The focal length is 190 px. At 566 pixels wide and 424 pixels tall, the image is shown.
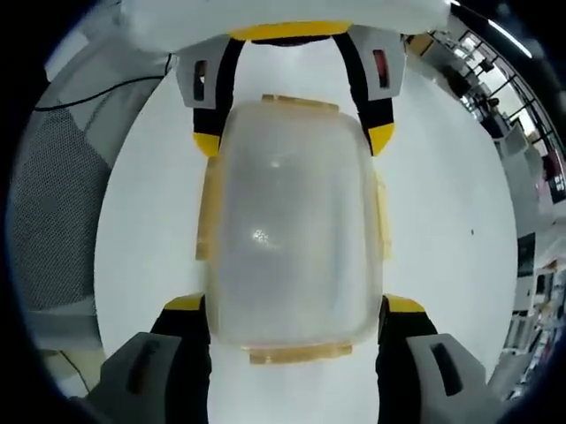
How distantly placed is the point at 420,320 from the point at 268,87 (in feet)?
0.944

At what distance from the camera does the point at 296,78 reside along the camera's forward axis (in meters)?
0.229

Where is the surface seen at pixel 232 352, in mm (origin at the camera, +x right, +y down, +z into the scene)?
(-55, 131, 137)

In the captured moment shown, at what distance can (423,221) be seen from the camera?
0.205 m

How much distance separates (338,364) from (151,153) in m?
0.319

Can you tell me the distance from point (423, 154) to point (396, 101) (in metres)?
0.119

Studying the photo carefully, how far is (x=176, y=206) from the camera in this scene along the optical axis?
0.162 meters

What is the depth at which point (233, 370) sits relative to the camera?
132 millimetres

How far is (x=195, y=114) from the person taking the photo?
0.308ft

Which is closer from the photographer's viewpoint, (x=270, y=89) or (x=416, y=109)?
(x=270, y=89)

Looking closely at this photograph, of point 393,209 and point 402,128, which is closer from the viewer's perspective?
point 393,209

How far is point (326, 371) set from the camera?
144 mm

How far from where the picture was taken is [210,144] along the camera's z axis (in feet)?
0.390

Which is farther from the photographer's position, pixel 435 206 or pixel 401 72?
pixel 435 206

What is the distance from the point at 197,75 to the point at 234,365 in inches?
9.05

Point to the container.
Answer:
[292,230]

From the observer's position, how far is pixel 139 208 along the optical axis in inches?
6.05

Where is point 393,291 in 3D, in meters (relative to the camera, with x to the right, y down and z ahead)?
(0.116, 0.087, 0.176)
